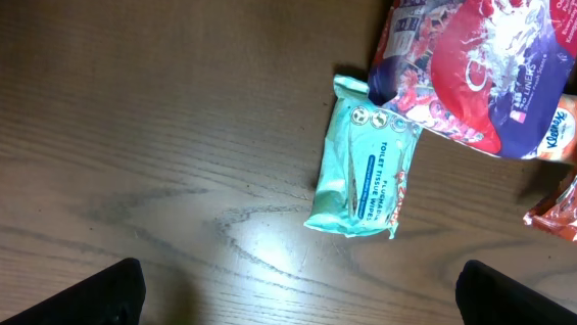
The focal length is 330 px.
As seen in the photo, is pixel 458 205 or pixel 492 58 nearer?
pixel 492 58

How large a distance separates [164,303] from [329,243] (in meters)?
0.164

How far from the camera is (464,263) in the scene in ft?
1.017

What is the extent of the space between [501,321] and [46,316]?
0.098 meters

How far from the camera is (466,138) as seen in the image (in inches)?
8.44

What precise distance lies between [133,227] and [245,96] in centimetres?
15.1

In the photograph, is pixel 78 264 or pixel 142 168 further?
pixel 78 264

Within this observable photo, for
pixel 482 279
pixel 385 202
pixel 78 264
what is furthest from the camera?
pixel 78 264

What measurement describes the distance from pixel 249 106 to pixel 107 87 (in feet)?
0.364

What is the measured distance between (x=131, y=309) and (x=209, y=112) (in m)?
0.191

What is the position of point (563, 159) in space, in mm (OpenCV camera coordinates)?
(218, -2, 254)

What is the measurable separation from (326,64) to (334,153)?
70 millimetres

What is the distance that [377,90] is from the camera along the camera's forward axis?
8.88 inches

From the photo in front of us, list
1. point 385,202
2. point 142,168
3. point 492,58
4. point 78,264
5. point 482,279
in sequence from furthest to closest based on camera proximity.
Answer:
point 78,264 → point 142,168 → point 385,202 → point 492,58 → point 482,279

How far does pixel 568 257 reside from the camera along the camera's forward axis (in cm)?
31.1

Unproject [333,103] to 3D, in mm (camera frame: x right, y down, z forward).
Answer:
(37, -48, 269)

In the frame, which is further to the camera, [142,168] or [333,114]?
[142,168]

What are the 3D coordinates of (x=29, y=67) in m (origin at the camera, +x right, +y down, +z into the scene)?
(-0.198, -0.072, 0.257)

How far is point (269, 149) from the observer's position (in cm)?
27.8

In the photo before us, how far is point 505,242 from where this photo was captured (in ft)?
1.002

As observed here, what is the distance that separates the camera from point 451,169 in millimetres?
286

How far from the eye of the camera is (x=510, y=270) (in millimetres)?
313

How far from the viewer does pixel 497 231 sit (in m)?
0.302
